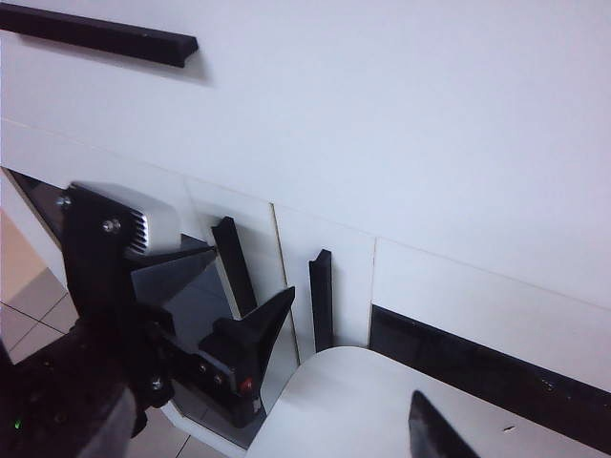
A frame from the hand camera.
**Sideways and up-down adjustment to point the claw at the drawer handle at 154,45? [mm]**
left 70, up 47

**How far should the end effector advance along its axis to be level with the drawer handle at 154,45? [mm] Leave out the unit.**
162

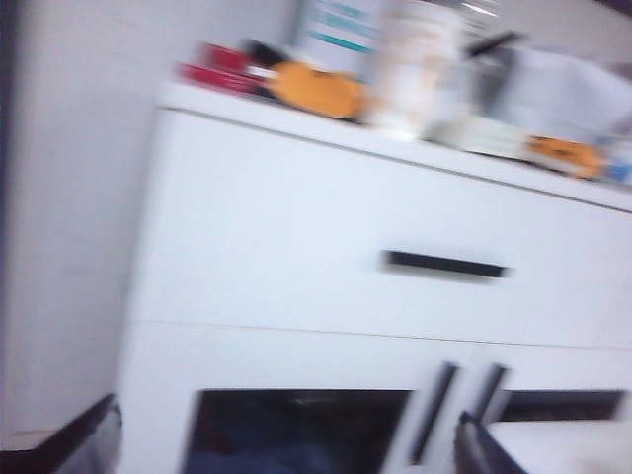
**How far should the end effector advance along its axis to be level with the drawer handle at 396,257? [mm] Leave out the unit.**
334

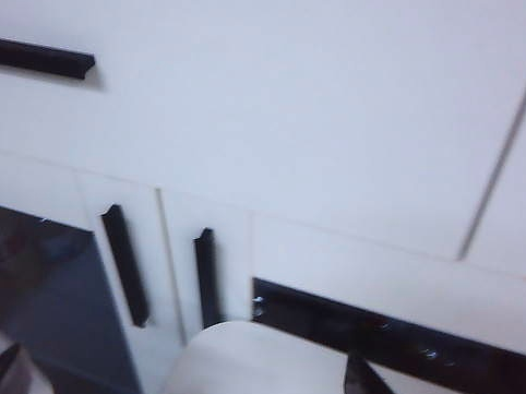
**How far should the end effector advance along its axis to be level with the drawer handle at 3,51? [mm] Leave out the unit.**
228

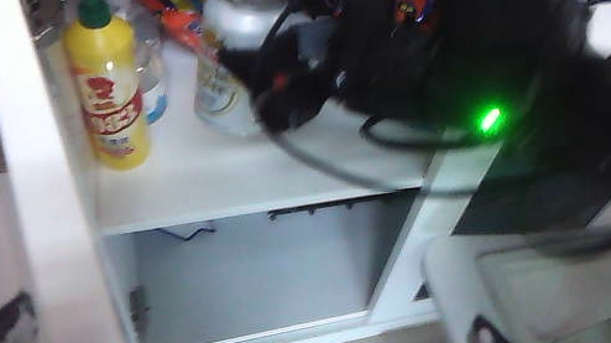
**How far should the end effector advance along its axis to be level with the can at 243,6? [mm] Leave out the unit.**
330

